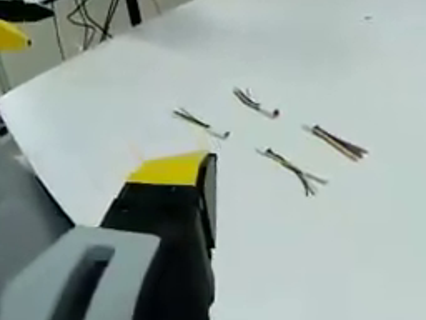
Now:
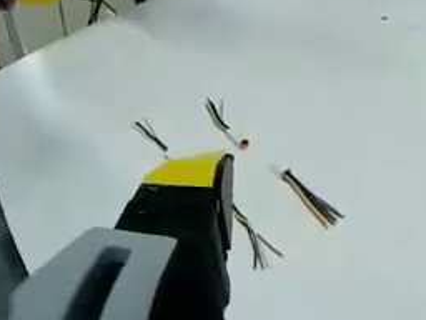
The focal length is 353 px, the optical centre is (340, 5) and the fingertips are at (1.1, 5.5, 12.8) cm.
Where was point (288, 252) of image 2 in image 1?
[329, 181]
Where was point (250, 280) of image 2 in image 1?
[294, 210]
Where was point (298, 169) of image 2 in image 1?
[323, 126]
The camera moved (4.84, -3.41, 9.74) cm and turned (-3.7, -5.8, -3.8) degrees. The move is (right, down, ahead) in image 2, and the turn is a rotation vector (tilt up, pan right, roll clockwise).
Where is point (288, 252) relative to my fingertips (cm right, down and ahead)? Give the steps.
Same point in image 1: (329, 181)
Lens distortion: too large to triangulate
Estimated depth ≈ 20.9 cm
Right of the camera ≈ -3.8 cm
Down from the camera ≈ 18.0 cm
From the fingertips = (right, down, depth) - fingertips = (-3.8, 18.0, 20.9) - (1.1, 5.5, 12.8) = (-4.9, 12.5, 8.1) cm
If I closed now, would that point be between the fingertips? no
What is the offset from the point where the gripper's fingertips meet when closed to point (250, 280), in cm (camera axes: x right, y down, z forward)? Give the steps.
Same point in image 1: (294, 210)
Lens distortion: too large to triangulate
Estimated depth ≈ 18.3 cm
Right of the camera ≈ -6.2 cm
Down from the camera ≈ 19.0 cm
From the fingertips = (right, down, depth) - fingertips = (-6.2, 19.0, 18.3) - (1.1, 5.5, 12.8) = (-7.3, 13.5, 5.5) cm
If I closed now, would that point be between the fingertips? no
